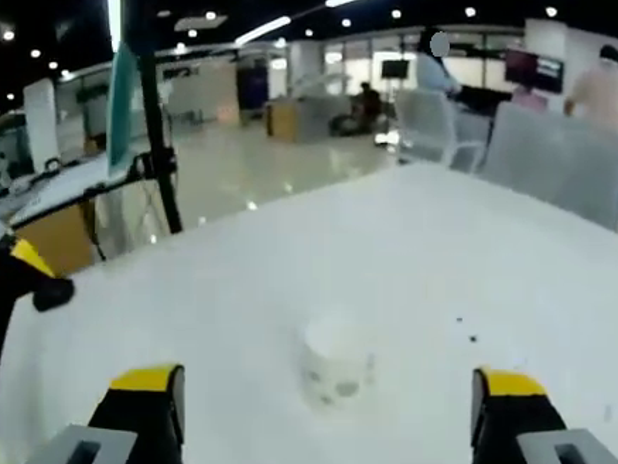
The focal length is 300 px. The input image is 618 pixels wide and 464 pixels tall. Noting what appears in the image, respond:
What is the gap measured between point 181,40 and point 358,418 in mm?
6555

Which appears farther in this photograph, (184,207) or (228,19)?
(228,19)

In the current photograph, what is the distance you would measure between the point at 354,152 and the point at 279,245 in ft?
13.640

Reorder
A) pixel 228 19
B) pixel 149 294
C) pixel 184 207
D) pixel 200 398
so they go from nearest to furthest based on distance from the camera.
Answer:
pixel 200 398, pixel 149 294, pixel 184 207, pixel 228 19

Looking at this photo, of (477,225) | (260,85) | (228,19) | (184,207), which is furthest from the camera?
(260,85)

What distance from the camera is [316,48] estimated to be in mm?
5308

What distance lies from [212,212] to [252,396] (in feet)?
8.944

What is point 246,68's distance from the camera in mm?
5094

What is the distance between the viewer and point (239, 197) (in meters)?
3.107

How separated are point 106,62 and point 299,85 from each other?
3905mm

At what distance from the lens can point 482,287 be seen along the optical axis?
0.365 m

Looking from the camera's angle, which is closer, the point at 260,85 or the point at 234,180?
the point at 234,180

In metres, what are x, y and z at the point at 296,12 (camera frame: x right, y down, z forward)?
(-0.285, -3.926, 4.320)

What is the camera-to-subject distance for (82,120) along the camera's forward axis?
4499 millimetres

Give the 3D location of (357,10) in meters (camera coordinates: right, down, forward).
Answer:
(0.821, -4.104, 4.407)

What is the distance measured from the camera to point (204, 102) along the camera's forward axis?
5219 mm

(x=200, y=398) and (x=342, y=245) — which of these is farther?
(x=342, y=245)

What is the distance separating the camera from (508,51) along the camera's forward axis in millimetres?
1857

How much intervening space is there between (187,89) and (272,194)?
11.811 ft

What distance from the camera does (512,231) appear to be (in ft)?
1.646

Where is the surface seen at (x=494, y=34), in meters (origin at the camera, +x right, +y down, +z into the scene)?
(3.129, -3.462, 3.621)

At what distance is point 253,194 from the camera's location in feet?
10.332

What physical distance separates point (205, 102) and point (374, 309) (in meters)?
5.916
